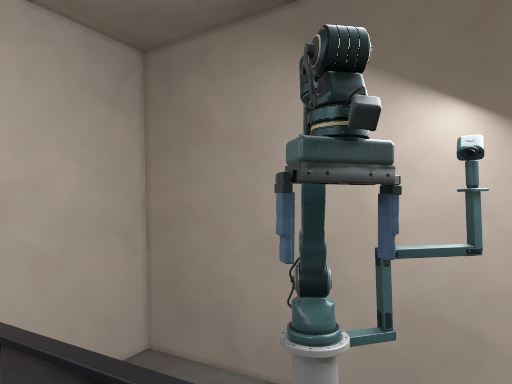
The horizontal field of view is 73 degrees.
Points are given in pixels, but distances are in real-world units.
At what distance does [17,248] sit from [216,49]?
1937 mm

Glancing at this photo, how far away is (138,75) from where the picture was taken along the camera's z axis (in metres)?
3.04

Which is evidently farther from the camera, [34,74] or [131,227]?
[131,227]

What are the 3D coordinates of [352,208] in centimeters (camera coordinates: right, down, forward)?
(59.4, 10.2, 214.2)

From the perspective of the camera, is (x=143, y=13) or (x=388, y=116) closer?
(x=388, y=116)

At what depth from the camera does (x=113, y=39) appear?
282.6cm

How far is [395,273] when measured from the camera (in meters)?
2.02

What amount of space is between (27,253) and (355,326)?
2.11 metres

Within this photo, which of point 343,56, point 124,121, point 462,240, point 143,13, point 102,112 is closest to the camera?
point 343,56

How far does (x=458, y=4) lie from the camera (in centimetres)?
186.3

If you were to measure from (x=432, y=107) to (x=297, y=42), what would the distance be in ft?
3.19

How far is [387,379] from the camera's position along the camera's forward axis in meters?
2.03

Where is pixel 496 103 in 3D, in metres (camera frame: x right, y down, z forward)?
(1.227, -0.451, 1.775)

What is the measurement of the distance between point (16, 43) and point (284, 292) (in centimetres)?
236.3

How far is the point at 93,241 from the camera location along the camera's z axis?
261.4cm

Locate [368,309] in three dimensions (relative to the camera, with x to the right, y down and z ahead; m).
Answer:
(0.676, 0.706, 2.090)

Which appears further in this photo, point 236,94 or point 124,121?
point 124,121

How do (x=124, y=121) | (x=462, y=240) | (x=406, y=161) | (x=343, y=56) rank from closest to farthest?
(x=343, y=56), (x=462, y=240), (x=406, y=161), (x=124, y=121)

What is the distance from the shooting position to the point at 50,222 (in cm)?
234.5

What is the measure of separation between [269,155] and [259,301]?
103.6 cm

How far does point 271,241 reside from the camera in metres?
2.43

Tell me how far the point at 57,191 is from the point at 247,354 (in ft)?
5.78

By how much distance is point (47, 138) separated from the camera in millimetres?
2346
